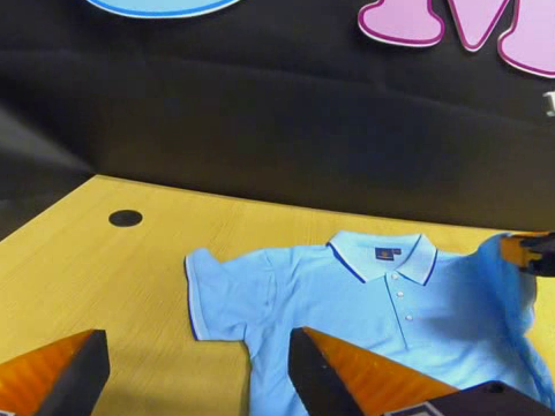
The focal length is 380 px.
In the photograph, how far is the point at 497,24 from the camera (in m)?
0.379

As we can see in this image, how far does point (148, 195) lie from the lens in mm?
601

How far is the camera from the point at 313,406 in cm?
12.2

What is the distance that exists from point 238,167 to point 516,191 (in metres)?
0.488

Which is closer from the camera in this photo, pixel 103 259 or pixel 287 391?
pixel 287 391

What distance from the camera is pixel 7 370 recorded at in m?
0.094

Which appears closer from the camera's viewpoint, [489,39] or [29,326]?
[29,326]

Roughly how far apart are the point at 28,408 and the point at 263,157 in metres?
0.513

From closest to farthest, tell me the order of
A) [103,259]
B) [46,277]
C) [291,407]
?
[291,407] → [46,277] → [103,259]

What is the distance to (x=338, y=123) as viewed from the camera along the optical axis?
19.87 inches

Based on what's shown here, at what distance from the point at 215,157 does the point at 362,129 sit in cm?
23.0

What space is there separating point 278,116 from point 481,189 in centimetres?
36.6

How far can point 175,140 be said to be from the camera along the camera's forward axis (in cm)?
55.2

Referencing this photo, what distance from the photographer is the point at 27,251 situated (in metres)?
0.421

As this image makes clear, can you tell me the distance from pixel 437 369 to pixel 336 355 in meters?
0.281

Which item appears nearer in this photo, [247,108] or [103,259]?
[103,259]

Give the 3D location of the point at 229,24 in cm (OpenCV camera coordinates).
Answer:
(-5.3, -25.8, 41.1)

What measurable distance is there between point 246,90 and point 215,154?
0.444 feet

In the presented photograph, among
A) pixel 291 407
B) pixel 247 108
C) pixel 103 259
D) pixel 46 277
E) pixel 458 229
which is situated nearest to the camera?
pixel 291 407

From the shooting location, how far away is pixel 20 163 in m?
0.545

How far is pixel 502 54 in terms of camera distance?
1.331 ft

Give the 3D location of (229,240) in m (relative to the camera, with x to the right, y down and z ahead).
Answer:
(-0.066, 0.052, 0.516)

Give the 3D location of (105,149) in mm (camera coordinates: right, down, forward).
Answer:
(-289, -110, 577)
